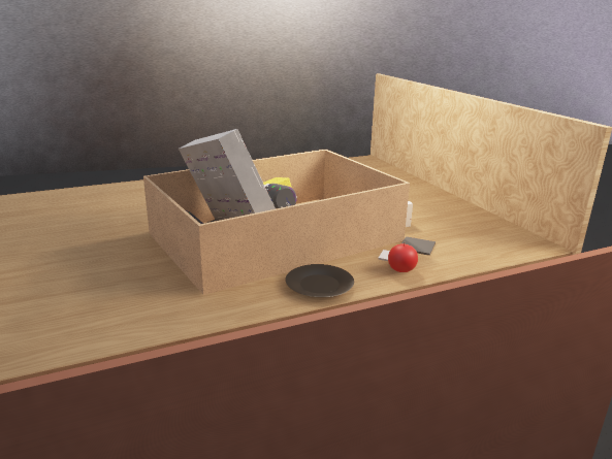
depth to the plate at (319,281): 126 centimetres
distance camera to the tile at (420,244): 146 centimetres
the plate at (319,281) to the spot at pixel (200,159) dist: 44 centimetres
